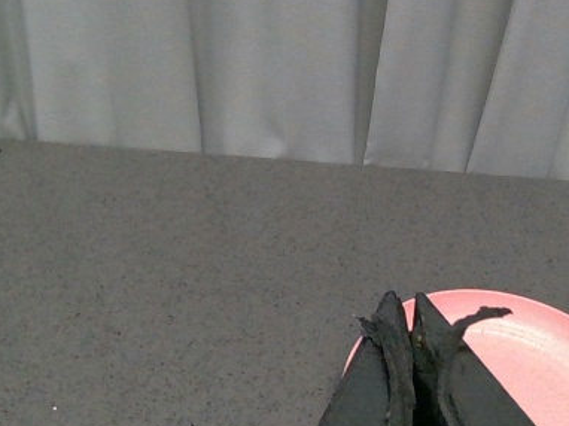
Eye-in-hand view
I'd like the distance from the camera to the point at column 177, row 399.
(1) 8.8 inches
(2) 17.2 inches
2
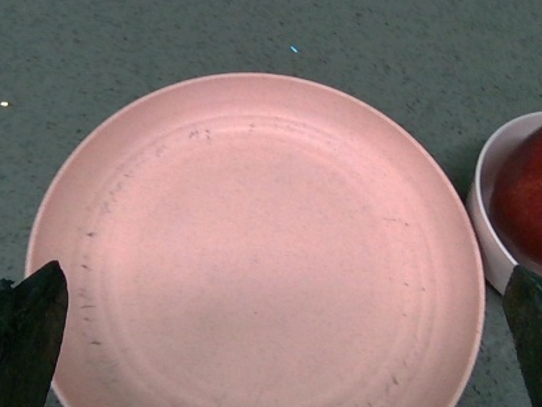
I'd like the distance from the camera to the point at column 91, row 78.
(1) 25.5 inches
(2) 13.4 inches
2
